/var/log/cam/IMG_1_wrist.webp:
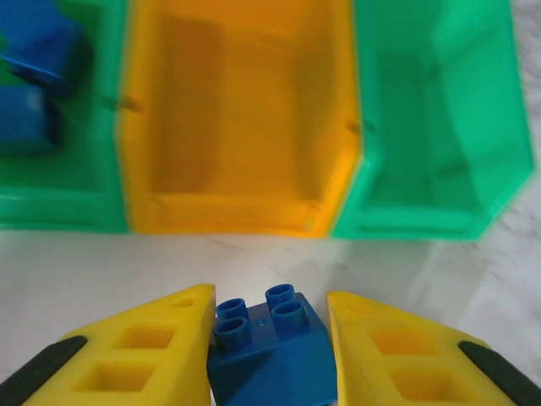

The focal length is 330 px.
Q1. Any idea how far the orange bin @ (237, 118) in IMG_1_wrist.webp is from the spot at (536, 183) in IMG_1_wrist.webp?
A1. 28.4 centimetres

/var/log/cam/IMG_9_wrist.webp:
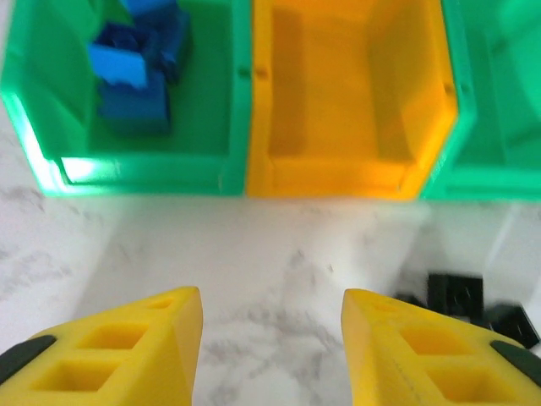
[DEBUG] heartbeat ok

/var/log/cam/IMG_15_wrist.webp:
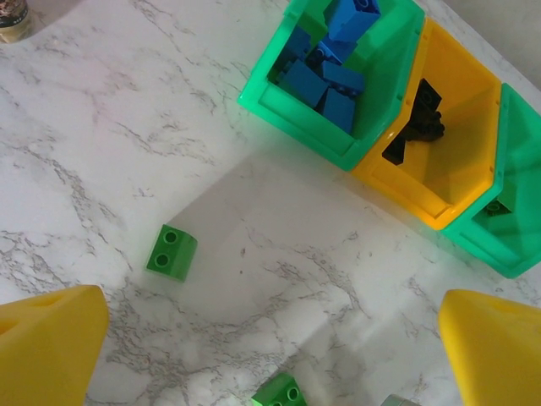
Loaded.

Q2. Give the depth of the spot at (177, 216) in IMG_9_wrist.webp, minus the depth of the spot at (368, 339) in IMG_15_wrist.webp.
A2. -7.3 centimetres

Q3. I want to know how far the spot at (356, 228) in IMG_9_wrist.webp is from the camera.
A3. 25.4 centimetres

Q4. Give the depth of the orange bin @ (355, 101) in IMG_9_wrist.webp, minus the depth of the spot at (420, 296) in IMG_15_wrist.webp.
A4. -7.5 centimetres

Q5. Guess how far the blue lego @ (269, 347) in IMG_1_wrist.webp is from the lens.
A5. 8.1 centimetres

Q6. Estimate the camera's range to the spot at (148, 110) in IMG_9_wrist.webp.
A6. 20.9 centimetres

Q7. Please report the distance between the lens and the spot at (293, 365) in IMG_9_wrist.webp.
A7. 22.7 centimetres

